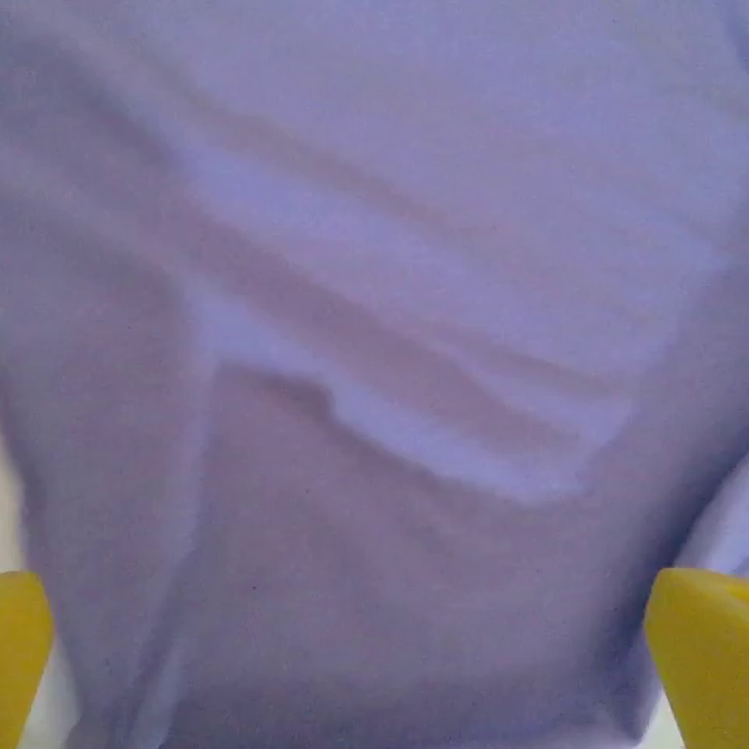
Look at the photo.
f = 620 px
the cloth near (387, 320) left-right relation to gripper	right
the cloth forward distance from tips along the gripper's axis (inches)	6.2
